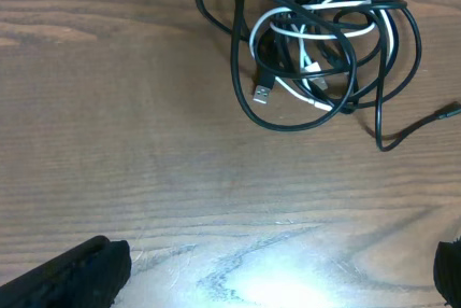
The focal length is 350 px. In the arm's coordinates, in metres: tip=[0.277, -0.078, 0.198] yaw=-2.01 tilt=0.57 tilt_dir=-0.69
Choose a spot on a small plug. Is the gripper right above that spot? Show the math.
Small plug: at (459, 109)
Spot straight below the gripper: (245, 196)
Offset right in the picture ≈ 0.196 m
Offset up in the picture ≈ 0.080 m
Picture right, in the arm's axes = (cos(yaw), sin(yaw)) = (cos(-2.01), sin(-2.01)) = (-0.425, -0.905)
Picture up, in the arm's axes = (-sin(yaw), cos(yaw)) = (0.905, -0.425)
Move = offset right · picture right + offset up · picture up = 0.196 · (-0.425, -0.905) + 0.080 · (0.905, -0.425) = (-0.011, -0.211) m
Goal = tip + move = (0.277, -0.078) + (-0.011, -0.211) = (0.266, -0.289) m
Distance to move = √((-0.011)² + (-0.211)²) = 0.211 m
Lined up (within 0.02 m)? 0.211 ≥ 0.02, so no
